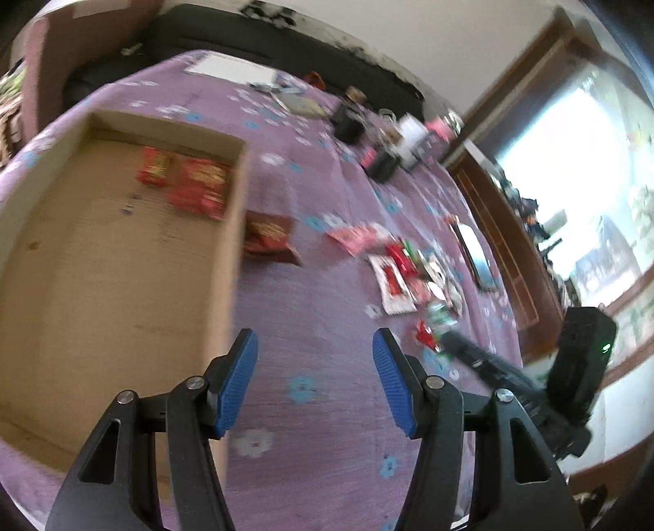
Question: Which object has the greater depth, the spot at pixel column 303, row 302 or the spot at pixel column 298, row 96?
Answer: spot at pixel column 298, row 96

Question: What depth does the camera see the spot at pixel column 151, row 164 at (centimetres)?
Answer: 18.0

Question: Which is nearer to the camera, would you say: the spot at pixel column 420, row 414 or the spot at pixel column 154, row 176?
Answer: spot at pixel column 420, row 414

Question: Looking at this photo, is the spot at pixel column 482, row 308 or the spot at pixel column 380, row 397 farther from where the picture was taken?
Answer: spot at pixel column 482, row 308

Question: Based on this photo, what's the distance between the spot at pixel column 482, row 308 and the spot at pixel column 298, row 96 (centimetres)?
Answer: 57.6

